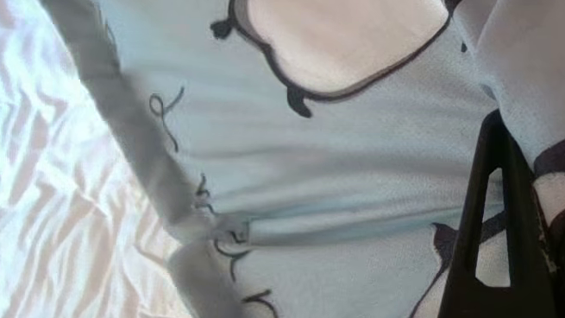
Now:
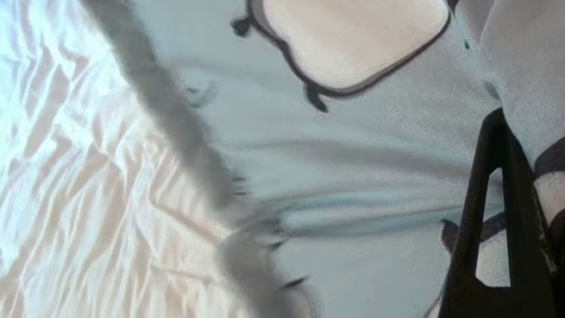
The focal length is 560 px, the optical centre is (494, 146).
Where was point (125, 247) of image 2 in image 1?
[114, 295]
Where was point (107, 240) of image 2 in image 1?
[95, 289]
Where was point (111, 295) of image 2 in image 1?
out of view
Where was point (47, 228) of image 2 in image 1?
[36, 278]
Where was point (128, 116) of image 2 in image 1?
[109, 161]
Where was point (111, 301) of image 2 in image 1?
out of view
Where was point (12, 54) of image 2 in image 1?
out of view
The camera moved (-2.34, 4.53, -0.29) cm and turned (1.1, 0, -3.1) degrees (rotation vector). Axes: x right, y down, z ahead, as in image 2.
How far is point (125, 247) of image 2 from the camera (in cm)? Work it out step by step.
Same point in image 1: (114, 295)
Lens distortion: small
Corrected for the turn = (114, 295) rotated by (-1.1, 0, 3.1) degrees = (104, 286)
Parallax in y = 286 - 247 = 39 px
Pixels from centre = 286 - 146 = 140 px
Depth = (focal length * move down - pixels from centre * move ahead) / parallax = (560 * 4.53 - 140 * (-0.29)) / 39 = (2536.8 - (-40.6)) / 39 = 2577.4 / 39 = 66.1 cm
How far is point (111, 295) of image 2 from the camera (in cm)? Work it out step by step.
Same point in image 1: out of view, so can't triangulate
Depth by eye ≈ 65.4 cm
